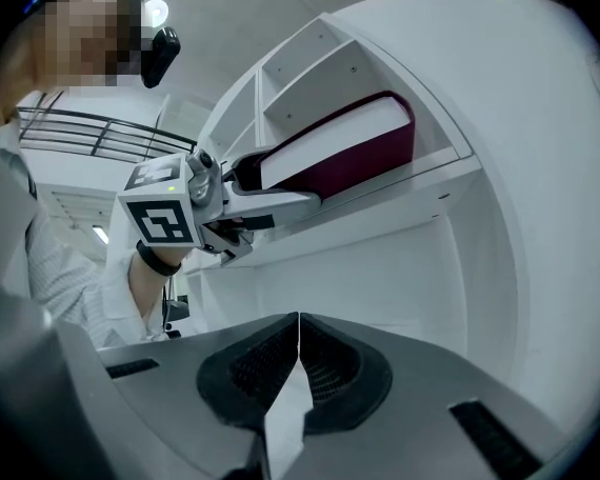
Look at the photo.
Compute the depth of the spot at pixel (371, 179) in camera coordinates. It's roughly 6.2 in from the lens.
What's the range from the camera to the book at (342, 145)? About 4.6 in from the camera.
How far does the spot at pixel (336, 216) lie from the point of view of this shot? I'd say 7.3 in.
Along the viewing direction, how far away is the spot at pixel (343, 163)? Close to 5.2 in.
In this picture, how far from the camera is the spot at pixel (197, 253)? The camera is 20.3 in from the spot at pixel (197, 253).
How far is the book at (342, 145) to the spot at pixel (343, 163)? Just about 0.7 in.
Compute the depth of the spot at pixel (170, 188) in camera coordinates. Roughly 4.1 in.
